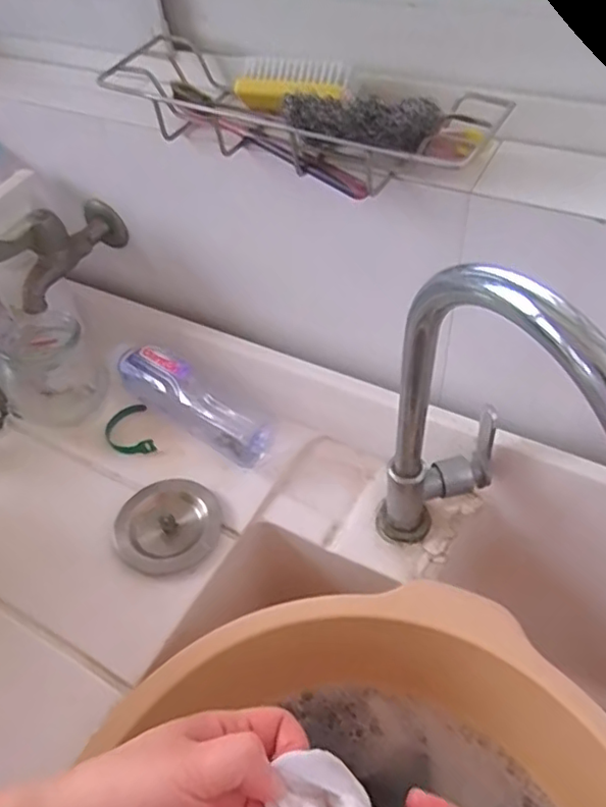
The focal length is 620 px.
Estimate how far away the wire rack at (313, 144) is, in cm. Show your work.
Edge pixels: (97, 81), (479, 158)
Real span ≈ 27.0 cm
Span in pixels = sqrt((479 - 97)^2 + (158 - 81)^2) = 390 px
Distance from the camera = focal length * real span / span in pixels = 620 * 27.0 / 390 = 42.9 cm
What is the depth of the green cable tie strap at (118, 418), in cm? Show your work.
Edge pixels: (105, 439), (152, 439)
Real span ≈ 4.4 cm
Span in pixels = 152 - 105 = 47 px
Distance from the camera = focal length * real span / span in pixels = 620 * 4.4 / 47 = 58.0 cm
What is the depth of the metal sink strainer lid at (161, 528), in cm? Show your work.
Edge pixels: (113, 526), (222, 526)
Real span ≈ 8.8 cm
Span in pixels = 222 - 113 = 109 px
Distance from the camera = focal length * real span / span in pixels = 620 * 8.8 / 109 = 50.1 cm
